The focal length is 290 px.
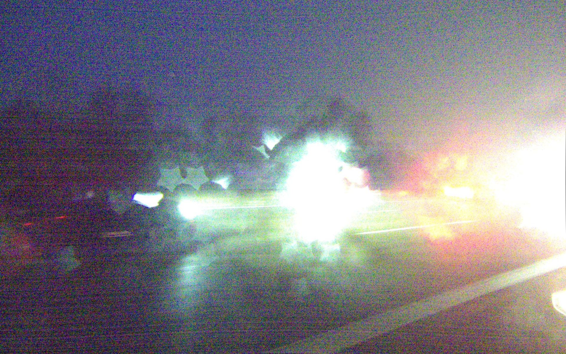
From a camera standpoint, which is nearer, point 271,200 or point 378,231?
point 378,231

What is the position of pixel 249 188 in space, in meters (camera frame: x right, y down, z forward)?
(-2.32, 0.56, 19.04)

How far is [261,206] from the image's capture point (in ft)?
46.0

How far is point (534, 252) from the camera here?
6261 millimetres

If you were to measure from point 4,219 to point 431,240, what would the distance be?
8.67 metres

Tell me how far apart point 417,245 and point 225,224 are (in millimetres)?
5313

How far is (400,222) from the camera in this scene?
983cm

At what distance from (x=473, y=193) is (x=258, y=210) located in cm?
1762

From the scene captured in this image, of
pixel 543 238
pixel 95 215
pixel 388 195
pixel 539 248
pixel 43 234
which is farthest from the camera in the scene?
pixel 388 195

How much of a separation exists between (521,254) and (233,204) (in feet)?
38.6

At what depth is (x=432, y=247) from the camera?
655 cm

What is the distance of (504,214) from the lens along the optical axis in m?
13.0

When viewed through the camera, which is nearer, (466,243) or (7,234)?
(7,234)

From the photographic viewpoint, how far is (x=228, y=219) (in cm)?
984

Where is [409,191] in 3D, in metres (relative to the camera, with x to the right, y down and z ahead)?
(10.03, 0.95, 23.51)

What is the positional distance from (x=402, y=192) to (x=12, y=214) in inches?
896

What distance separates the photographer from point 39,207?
504 cm

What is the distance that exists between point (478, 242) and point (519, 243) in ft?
3.70

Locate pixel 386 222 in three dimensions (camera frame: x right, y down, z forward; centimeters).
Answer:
(341, 141, 981)

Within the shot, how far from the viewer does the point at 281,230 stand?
8189mm

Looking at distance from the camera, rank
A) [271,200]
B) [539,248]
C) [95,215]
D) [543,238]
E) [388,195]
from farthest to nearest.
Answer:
[388,195], [271,200], [543,238], [539,248], [95,215]

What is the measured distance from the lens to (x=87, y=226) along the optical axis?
5.44m
